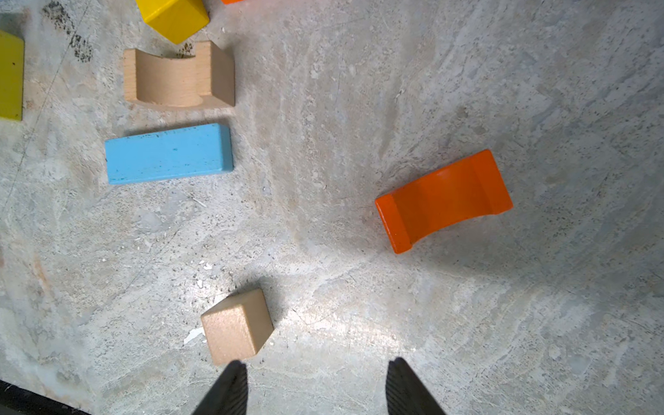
Camera distance of the point at (251, 394)? Report lengths in inches. Digits only. 7.8
Looking at this photo, what's the depth of the point at (189, 61)? Report lengths in inches. Digits only. 7.1
Give me the depth of the point at (572, 325). Report lengths in inches. Digits only. 6.9
Give me the depth of the point at (274, 109). Report lengths in inches. Digits only. 7.4
Please report the distance between the lens and the point at (211, 257). Report lengths in inches. Digits only. 7.7
